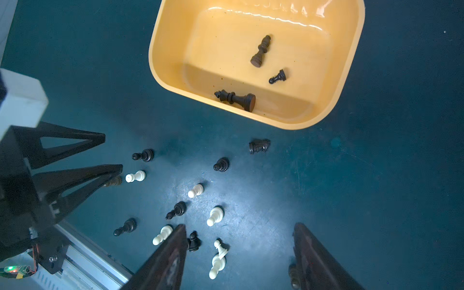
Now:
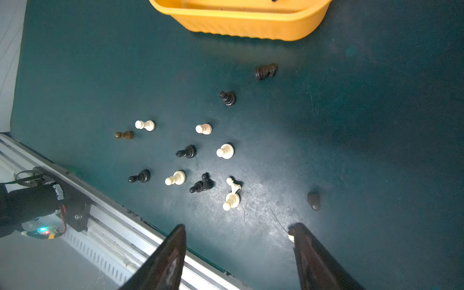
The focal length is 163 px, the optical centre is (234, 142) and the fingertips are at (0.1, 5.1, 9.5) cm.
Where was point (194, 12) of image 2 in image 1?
[198, 98]
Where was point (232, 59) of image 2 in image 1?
[228, 127]
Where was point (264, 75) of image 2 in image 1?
[258, 150]
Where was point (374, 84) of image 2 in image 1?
[353, 177]
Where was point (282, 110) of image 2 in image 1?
[272, 184]
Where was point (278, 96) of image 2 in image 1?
[268, 170]
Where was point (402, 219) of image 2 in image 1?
out of view
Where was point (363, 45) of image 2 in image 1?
[346, 139]
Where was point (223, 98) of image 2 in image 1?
[217, 168]
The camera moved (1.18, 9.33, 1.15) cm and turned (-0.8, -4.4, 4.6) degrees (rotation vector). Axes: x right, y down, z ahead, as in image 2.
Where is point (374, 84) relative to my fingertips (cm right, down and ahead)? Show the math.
In image 1: (353, 177)
Lens distortion: small, but non-square pixels can throw off triangulation
Depth by eye ≈ 19.9 cm
Right of the camera ≈ 17.2 cm
Down from the camera ≈ -6.6 cm
Offset = (right, down, depth) − fingertips = (17.2, -6.6, 19.9) − (0.1, 5.1, 9.5) = (17.1, -11.7, 10.4) cm
If I closed now, would that point be between the fingertips? no
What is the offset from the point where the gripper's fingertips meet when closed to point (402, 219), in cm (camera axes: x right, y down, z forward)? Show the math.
In image 1: out of view, so can't triangulate
Depth by eye ≈ 19.1 cm
Right of the camera ≈ 19.7 cm
Down from the camera ≈ 8.4 cm
Offset = (right, down, depth) − fingertips = (19.7, 8.4, 19.1) − (0.1, 5.1, 9.5) = (19.6, 3.3, 9.6) cm
If I closed now, would that point be between the fingertips? no
